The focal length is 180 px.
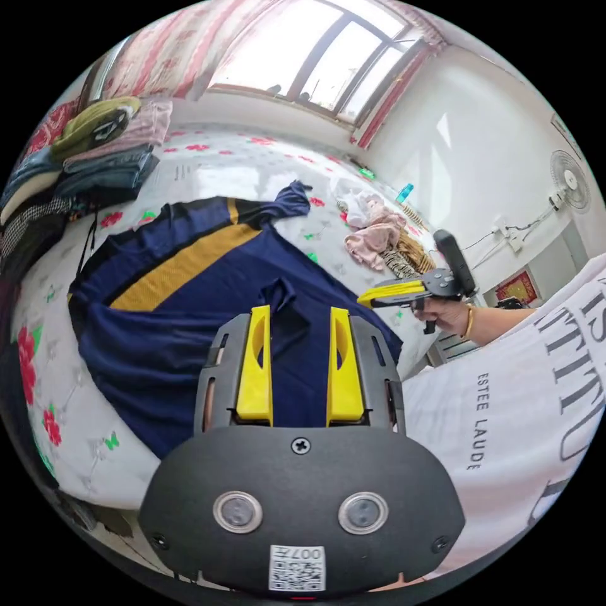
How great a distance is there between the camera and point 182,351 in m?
0.255

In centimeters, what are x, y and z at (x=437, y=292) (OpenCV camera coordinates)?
(19.7, -2.4, 22.1)

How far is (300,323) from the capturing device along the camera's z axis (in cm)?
37.3

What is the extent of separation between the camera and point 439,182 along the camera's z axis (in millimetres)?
1223

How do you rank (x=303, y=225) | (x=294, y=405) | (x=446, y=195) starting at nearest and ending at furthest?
1. (x=294, y=405)
2. (x=303, y=225)
3. (x=446, y=195)

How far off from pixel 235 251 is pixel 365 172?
2086 millimetres

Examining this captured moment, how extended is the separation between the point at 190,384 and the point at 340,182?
3.664 feet

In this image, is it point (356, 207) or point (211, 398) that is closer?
point (211, 398)

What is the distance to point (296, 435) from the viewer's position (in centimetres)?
4.8

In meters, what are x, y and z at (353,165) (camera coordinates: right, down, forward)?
(0.570, -1.687, 1.655)

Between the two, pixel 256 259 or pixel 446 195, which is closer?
pixel 256 259

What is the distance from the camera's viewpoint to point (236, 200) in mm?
478

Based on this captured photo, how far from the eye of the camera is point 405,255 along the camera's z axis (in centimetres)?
72.8

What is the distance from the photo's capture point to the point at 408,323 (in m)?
0.536

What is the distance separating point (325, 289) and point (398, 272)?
401 millimetres

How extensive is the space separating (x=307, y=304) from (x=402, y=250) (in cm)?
61.2

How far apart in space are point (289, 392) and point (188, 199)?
0.619m

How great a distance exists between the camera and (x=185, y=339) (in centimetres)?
26.6

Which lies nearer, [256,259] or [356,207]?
[256,259]

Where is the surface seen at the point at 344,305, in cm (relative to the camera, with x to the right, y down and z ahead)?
(9.8, -0.9, 43.7)

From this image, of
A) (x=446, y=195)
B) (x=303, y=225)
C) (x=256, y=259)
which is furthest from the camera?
(x=446, y=195)

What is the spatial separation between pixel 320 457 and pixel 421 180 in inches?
90.52

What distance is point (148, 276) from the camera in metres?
0.278
